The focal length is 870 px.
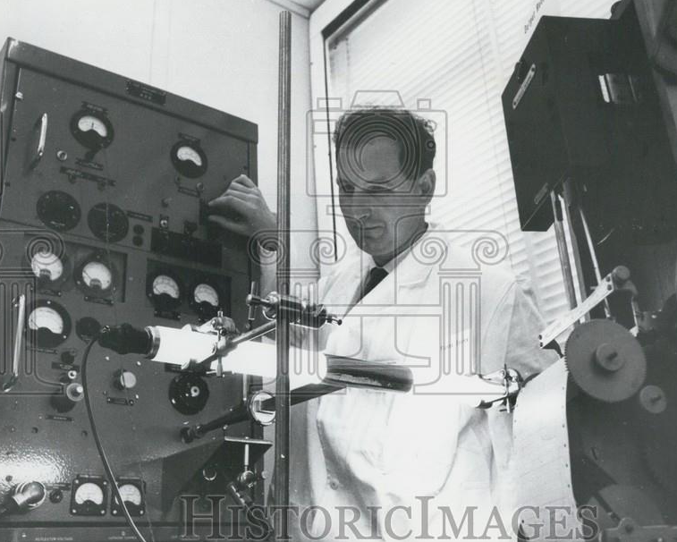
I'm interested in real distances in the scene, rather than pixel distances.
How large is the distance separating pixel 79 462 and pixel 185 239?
475 millimetres

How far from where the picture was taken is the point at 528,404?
5.21 ft

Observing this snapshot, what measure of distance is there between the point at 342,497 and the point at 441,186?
67cm

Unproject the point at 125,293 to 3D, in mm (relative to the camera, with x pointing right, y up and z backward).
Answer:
(-405, -43, -1685)

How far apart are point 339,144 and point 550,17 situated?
0.52 metres

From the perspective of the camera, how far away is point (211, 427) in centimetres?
170

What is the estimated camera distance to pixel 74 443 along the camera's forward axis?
1585 mm

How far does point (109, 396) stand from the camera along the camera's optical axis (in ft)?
5.33

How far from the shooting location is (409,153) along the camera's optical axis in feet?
6.12

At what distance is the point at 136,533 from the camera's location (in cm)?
160

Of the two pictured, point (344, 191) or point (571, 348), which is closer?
point (571, 348)

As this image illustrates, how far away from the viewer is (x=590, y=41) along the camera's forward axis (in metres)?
1.65

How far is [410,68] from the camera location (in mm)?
2007

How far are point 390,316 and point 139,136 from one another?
24.6 inches

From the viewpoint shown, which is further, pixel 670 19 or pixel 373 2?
pixel 373 2

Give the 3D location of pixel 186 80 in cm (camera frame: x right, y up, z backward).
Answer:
(-33, 42, -191)

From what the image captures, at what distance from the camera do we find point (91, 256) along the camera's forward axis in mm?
1671

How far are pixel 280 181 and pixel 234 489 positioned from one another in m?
0.59

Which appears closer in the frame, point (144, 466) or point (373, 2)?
point (144, 466)

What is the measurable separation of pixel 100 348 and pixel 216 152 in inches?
19.6

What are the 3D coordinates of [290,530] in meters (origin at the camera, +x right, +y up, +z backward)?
(-0.09, -0.50, -1.68)
